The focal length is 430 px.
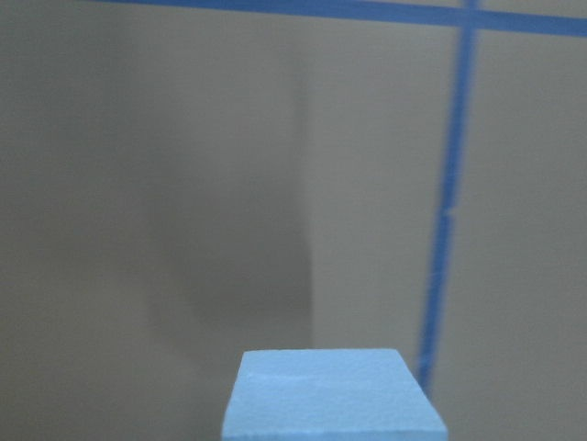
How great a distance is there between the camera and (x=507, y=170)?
0.23 m

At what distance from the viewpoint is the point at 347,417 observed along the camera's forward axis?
116 mm

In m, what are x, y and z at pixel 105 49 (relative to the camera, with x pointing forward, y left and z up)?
(0.218, 0.097, 0.089)

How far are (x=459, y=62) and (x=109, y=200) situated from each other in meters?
0.20

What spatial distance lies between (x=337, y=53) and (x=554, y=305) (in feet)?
0.60

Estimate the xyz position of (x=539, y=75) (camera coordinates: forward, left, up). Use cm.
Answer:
(22.8, -13.2, 7.9)

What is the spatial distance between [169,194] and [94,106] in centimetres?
5.9

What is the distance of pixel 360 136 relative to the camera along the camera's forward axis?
22.8 centimetres

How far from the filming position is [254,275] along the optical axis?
23.3cm

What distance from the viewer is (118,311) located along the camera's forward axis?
9.08 inches

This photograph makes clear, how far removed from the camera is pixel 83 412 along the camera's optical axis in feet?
0.77

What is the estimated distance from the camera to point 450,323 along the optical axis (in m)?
0.24

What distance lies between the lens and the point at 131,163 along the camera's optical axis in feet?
0.74

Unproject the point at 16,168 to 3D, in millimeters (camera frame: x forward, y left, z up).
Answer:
(224, 146, 28)

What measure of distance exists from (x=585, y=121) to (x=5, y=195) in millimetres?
314

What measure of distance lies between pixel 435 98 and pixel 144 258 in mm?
178

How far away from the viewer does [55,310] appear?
0.756 ft

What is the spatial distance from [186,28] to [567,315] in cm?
26.1
